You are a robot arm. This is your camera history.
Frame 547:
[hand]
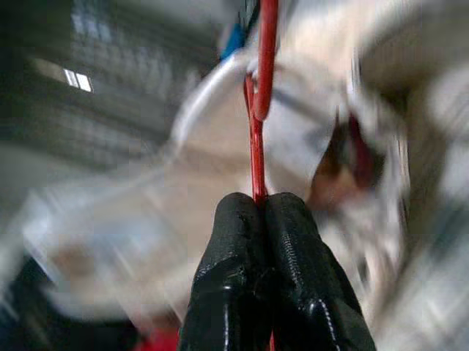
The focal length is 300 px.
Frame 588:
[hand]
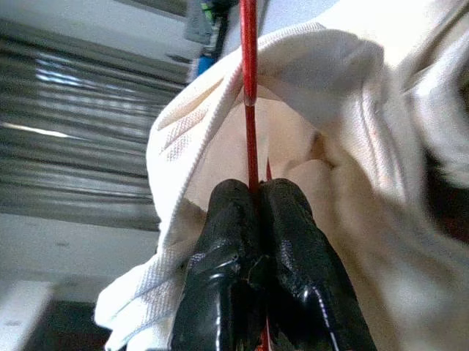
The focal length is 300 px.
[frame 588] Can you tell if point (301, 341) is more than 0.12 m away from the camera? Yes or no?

no

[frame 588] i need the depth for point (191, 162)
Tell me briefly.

About 0.09 m from the camera.

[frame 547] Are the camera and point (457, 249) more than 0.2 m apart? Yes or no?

no

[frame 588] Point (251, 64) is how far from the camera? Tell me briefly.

0.08 m from the camera.

